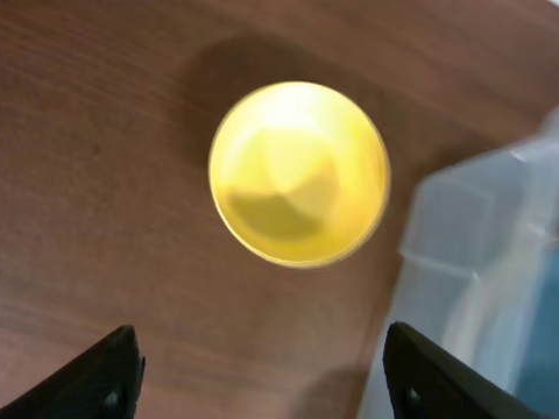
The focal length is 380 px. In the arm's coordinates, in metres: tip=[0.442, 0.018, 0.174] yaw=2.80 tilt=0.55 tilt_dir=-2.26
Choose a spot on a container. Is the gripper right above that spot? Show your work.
Container: at (543, 193)
Spot straight below the gripper: (213, 269)
Offset right in the picture ≈ 0.146 m
Offset up in the picture ≈ 0.048 m
Picture right, in the arm's axes = (cos(yaw), sin(yaw)) = (cos(2.80), sin(2.80)) = (-0.942, 0.335)
Picture up, in the arm's axes = (-sin(yaw), cos(yaw)) = (-0.335, -0.942)
Move = offset right · picture right + offset up · picture up = 0.146 · (-0.942, 0.335) + 0.048 · (-0.335, -0.942) = (-0.154, 0.004) m
Goal = tip + move = (0.442, 0.018) + (-0.154, 0.004) = (0.288, 0.022) m
Length of the move = √((-0.154)² + 0.004²) = 0.154 m
Lined up (within 0.02 m)? 0.154 ≥ 0.02, so no
